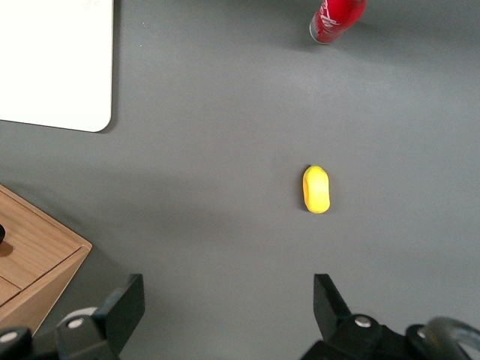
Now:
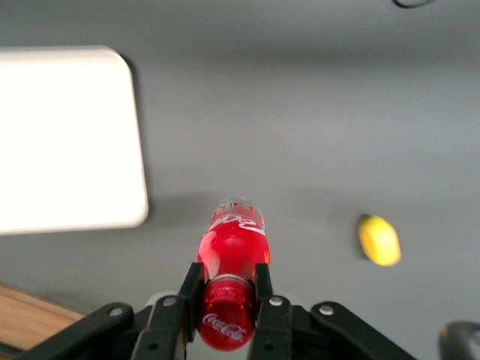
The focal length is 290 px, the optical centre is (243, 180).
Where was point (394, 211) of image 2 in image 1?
[338, 167]
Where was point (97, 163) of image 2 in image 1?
[75, 68]
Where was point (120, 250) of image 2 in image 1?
[82, 153]
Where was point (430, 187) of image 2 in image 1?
[375, 152]
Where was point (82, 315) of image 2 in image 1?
[39, 207]
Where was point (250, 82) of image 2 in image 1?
[221, 18]
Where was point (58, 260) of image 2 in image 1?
[27, 151]
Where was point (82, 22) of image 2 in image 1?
out of view
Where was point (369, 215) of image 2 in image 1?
[313, 167]
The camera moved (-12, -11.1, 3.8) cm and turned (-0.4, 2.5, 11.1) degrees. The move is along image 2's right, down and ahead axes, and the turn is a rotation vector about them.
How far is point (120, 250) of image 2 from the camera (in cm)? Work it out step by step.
Same point in image 1: (82, 153)
Lens distortion: small
With the camera's turn undone = (82, 153) rotated by (0.4, -2.5, -11.1) degrees = (63, 184)
Disparity in y = 184 - 250 = -66 px
Pixels from centre = 184 - 180 = 4 px
Depth = (focal length * move down - pixels from centre * move ahead) / disparity = (290 * (-11.1) - 4 * 3.8) / (-66) = (-3219 - 15.2) / (-66) = -3234.2 / (-66) = 49.0 cm
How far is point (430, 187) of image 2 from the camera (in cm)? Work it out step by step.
Same point in image 1: (375, 152)
Lens distortion: small
With the camera's turn undone = (375, 152) rotated by (0.4, -2.5, -11.1) degrees = (352, 127)
Disparity in x = 352 - 430 = -78 px
Pixels from centre = 352 - 243 = 109 px
Depth = (focal length * move right - pixels from centre * move ahead) / disparity = (290 * (-12) - 109 * 3.8) / (-78) = (-3480 - 414.2) / (-78) = -3894.2 / (-78) = 49.9 cm
